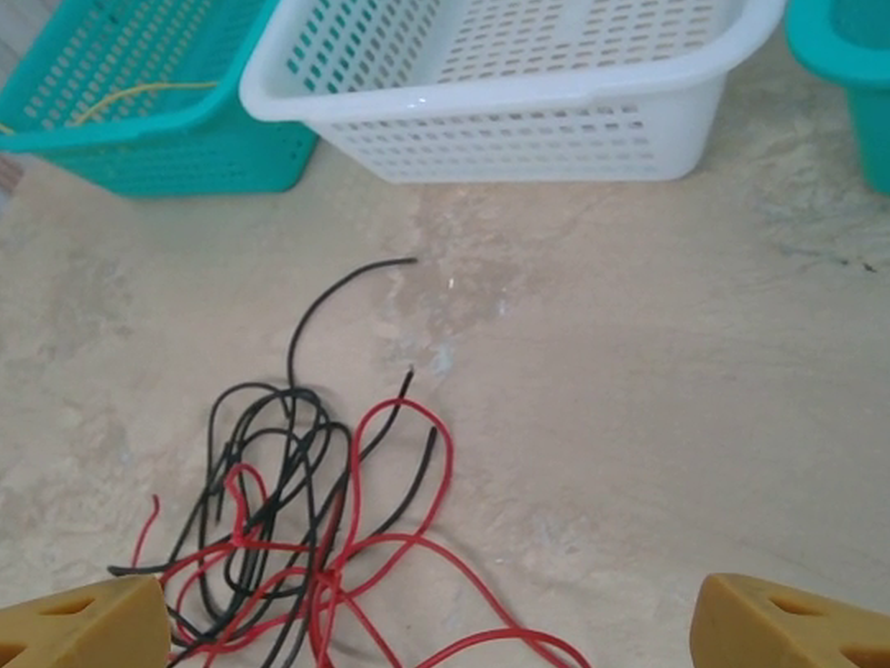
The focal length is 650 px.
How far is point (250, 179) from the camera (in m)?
0.45
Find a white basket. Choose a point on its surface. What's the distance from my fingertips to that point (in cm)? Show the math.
Where the fingertips would meet: at (427, 605), depth ≈ 9.4 cm
White basket: at (501, 112), depth ≈ 27.3 cm
Ahead = object depth - fingertip depth = 27.3 - 9.4 = 17.9 cm
Right of the fingertips ≈ 3.3 cm
Down from the fingertips ≈ -14.4 cm
Total distance = √(ahead² + right² + down²) = √(17.9² + 3.3² + (-14.4)²) = 23.2 cm
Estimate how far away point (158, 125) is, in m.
0.37
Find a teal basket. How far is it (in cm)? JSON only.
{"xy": [176, 40], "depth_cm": 59.4}
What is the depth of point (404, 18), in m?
0.44
